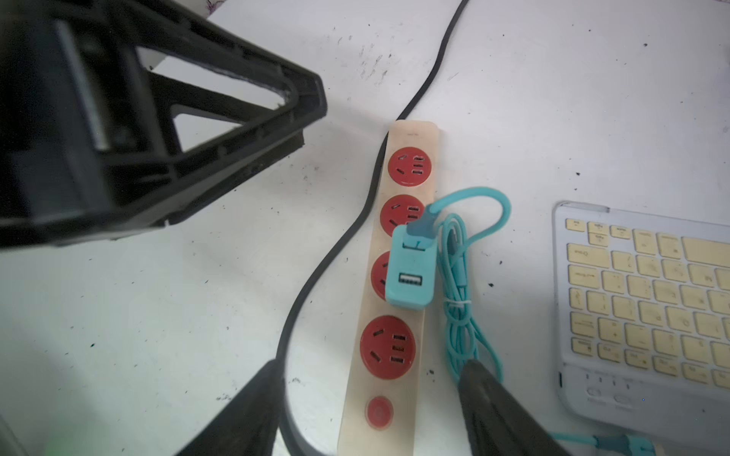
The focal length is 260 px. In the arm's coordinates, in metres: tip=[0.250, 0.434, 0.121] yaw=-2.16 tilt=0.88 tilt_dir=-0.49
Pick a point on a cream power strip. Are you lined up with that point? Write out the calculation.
Cream power strip: pixel (378, 414)
Spot straight below the gripper: (381, 362)
Error right in the image ≈ -0.002 m
Error up in the image ≈ -0.027 m
Image right, in the arm's axes = (cos(yaw), sin(yaw)) = (cos(-2.16), sin(-2.16)) = (-0.556, -0.831)
Image up, in the arm's axes = (-sin(yaw), cos(yaw)) = (0.831, -0.556)
Move = error right × image right + error up × image up = -0.002 × (-0.556, -0.831) + (-0.027) × (0.831, -0.556) = (-0.021, 0.017) m
Target = tip + move = (0.250, 0.434) + (-0.021, 0.017) = (0.229, 0.451) m
Length of the move = √((-0.021)² + 0.017²) = 0.027 m
Lined up (within 0.02 m)? 0.027 ≥ 0.02, so no
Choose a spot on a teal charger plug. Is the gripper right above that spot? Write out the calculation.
Teal charger plug: pixel (411, 263)
Spot straight below the gripper: (381, 362)
Error right in the image ≈ 0.020 m
Error up in the image ≈ 0.049 m
Image right, in the arm's axes = (cos(yaw), sin(yaw)) = (cos(-2.16), sin(-2.16)) = (-0.556, -0.831)
Image up, in the arm's axes = (-sin(yaw), cos(yaw)) = (0.831, -0.556)
Move = error right × image right + error up × image up = 0.020 × (-0.556, -0.831) + 0.049 × (0.831, -0.556) = (0.030, -0.044) m
Target = tip + move = (0.250, 0.434) + (0.030, -0.044) = (0.280, 0.390) m
Length of the move = √(0.030² + (-0.044)²) = 0.053 m
Lined up (within 0.02 m)? 0.053 ≥ 0.02, so no
